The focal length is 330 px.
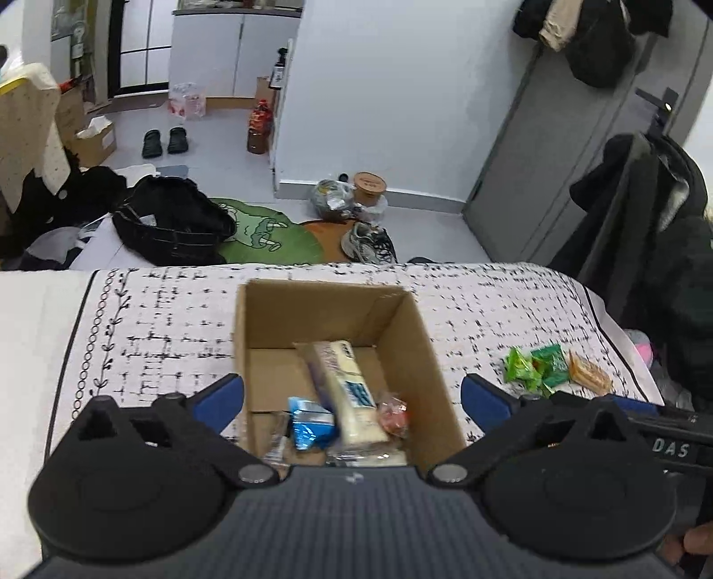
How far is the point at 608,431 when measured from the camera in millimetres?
67

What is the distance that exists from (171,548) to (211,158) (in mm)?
1722

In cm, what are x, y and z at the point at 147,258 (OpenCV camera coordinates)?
(-57.3, -10.9, 79.0)

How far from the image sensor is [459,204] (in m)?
1.549

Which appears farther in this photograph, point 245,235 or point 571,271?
point 245,235

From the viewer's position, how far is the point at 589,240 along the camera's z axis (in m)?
0.621

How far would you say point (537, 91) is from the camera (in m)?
1.020

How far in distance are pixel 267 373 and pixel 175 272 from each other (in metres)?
0.177

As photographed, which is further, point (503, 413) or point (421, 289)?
point (421, 289)

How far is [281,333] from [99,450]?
10.21 inches

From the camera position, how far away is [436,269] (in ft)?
1.558

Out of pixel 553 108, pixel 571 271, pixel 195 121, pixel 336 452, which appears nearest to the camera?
pixel 336 452

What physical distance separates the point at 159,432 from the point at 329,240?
1.140m

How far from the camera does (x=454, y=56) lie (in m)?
0.986

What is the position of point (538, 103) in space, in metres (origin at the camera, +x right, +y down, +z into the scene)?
(0.757, -0.797, 1.028)

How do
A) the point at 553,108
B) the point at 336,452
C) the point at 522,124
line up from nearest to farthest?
1. the point at 336,452
2. the point at 553,108
3. the point at 522,124

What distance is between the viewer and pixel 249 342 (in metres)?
0.315

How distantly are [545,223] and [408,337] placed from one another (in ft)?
3.609

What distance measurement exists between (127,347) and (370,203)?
3.655 ft

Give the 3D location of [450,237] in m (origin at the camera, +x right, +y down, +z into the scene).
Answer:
(0.438, -0.273, 1.445)

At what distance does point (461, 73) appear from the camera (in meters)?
1.050

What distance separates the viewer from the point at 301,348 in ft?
1.074

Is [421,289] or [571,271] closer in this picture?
[421,289]
